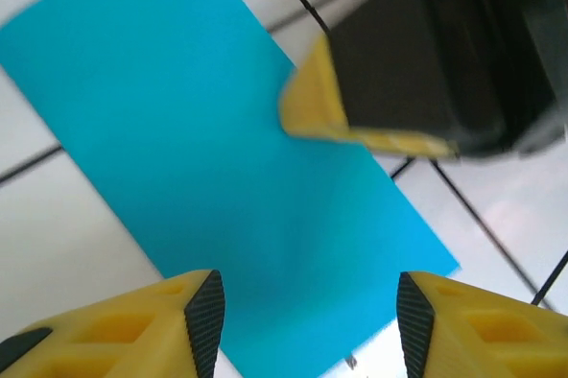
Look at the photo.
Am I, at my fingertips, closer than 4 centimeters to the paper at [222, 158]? No.
